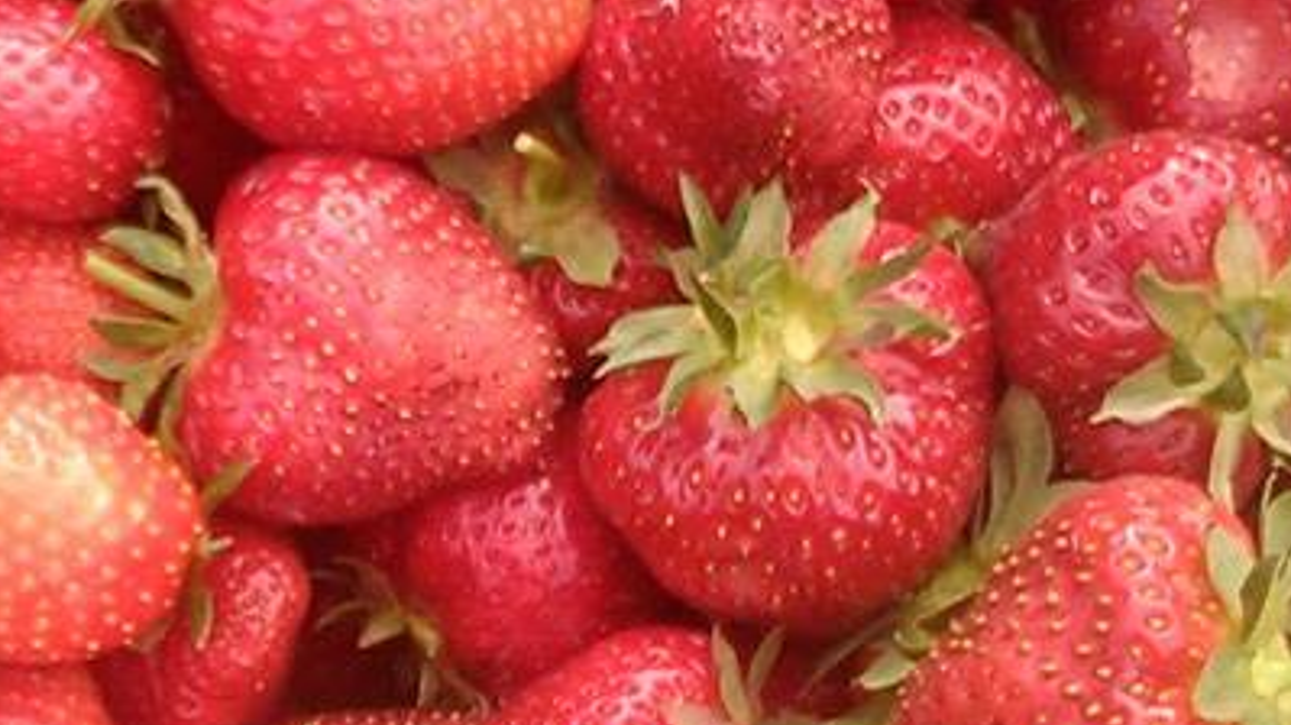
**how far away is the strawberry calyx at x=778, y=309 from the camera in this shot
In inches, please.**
15.6

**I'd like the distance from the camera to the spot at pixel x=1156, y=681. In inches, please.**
14.9

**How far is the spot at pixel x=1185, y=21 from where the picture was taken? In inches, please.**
16.9

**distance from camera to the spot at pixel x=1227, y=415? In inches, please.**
15.4

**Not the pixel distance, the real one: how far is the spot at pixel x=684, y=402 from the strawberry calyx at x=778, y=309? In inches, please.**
0.5

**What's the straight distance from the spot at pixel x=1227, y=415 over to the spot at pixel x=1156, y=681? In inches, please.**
1.1

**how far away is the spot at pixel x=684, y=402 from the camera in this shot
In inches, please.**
15.7

